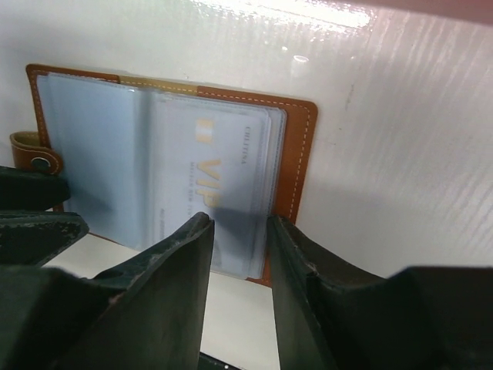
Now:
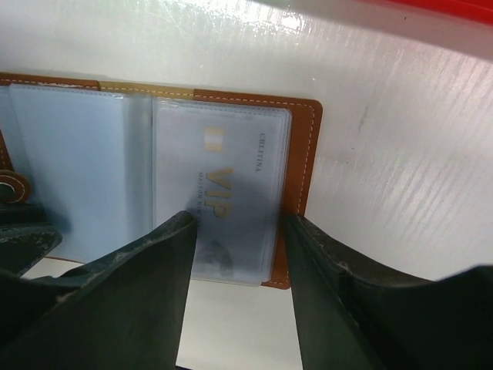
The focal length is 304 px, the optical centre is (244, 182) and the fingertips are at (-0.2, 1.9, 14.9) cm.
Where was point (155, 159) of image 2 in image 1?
[156, 146]
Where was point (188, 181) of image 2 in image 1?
[182, 169]
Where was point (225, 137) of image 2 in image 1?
[214, 129]
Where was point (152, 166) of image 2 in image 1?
[154, 153]
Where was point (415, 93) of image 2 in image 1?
[404, 65]
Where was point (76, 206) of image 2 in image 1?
[95, 183]
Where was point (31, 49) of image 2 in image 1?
[64, 46]
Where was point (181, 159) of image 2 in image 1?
[176, 149]
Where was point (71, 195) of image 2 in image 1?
[92, 173]
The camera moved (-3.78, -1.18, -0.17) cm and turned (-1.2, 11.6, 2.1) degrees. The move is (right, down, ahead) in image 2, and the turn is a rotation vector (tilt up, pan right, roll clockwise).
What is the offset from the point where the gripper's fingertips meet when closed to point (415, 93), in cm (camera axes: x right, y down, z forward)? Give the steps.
In image 1: (404, 65)
Lens distortion: small
Corrected for the turn = (404, 65) rotated by (1.2, -11.6, -2.1) degrees = (329, 63)
Disparity in x = 329 − 415 = -86 px
Pixels from centre = 329 − 244 = 85 px
Depth = (focal length × move right − pixels from centre × move ahead) ÷ disparity = (304 × (-3.78) − 85 × (-0.17)) ÷ (-86) = (-1149.12 − (-14.45)) ÷ (-86) = -1134.67 ÷ (-86) = 13.2 cm
Right of the camera ≈ 7.5 cm
Down from the camera ≈ -4.0 cm
Offset = (right, down, depth) − fingertips = (7.5, -4.0, 13.2) − (-0.2, 1.9, 14.9) = (7.7, -5.9, -1.7) cm
Would closing now pinch that exact spot? no
